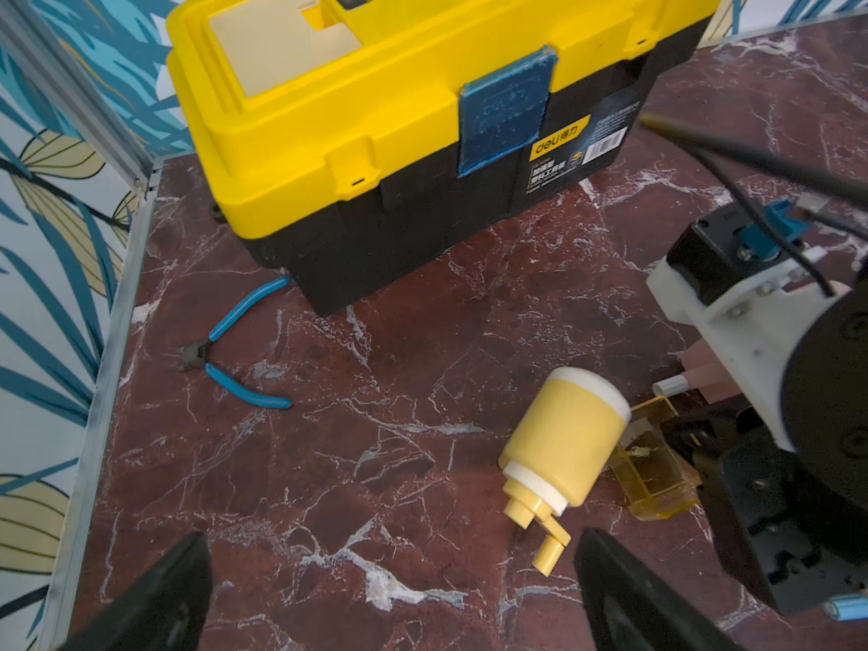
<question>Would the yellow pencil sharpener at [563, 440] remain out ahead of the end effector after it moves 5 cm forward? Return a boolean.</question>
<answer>true</answer>
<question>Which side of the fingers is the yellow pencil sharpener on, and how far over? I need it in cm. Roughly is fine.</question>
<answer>9 cm to the right.</answer>
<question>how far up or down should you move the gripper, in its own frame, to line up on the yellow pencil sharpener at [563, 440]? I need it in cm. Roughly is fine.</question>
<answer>5 cm down.</answer>
